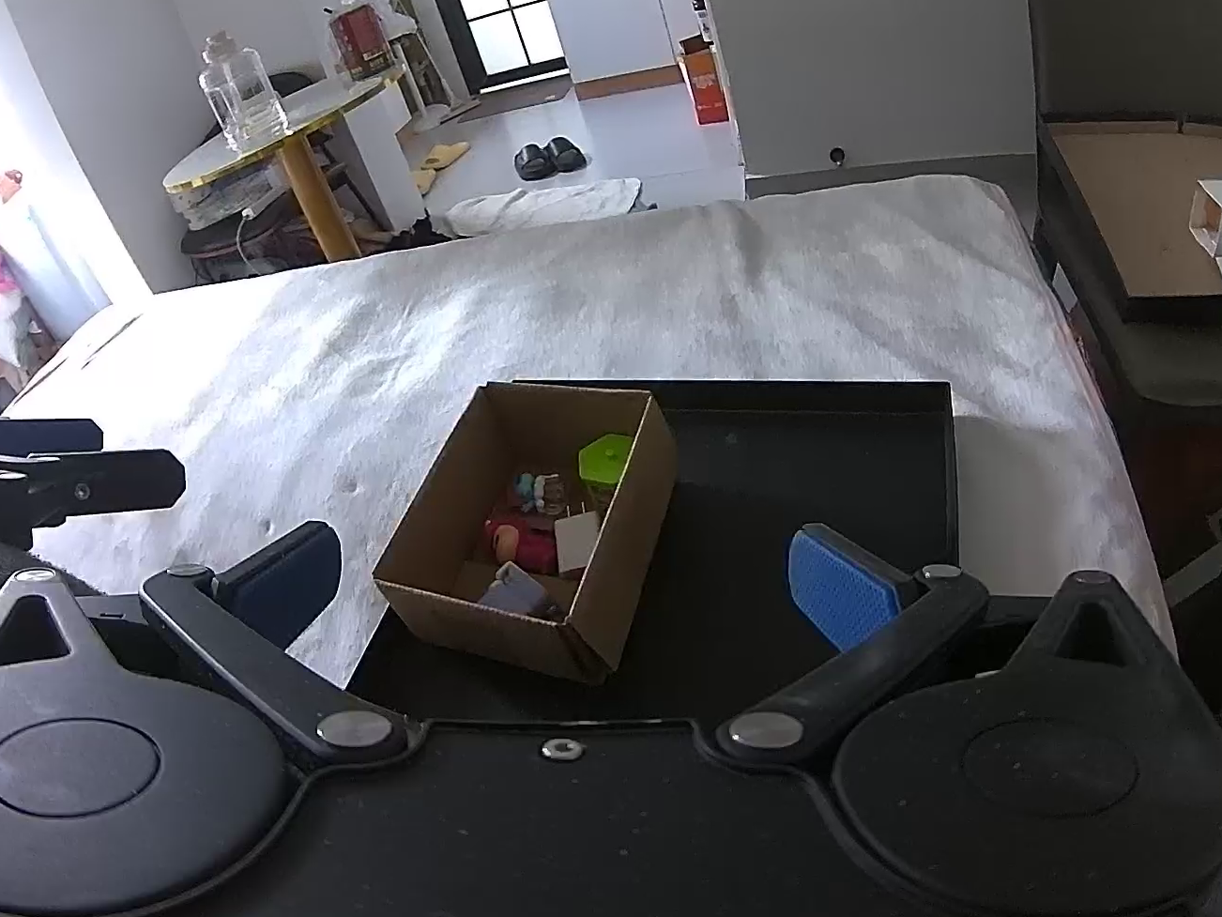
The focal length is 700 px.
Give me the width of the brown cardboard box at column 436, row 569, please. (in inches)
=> 6.7
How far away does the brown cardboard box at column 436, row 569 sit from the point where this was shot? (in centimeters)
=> 49.8
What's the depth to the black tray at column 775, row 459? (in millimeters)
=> 532
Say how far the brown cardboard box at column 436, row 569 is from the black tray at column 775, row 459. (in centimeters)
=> 27.5
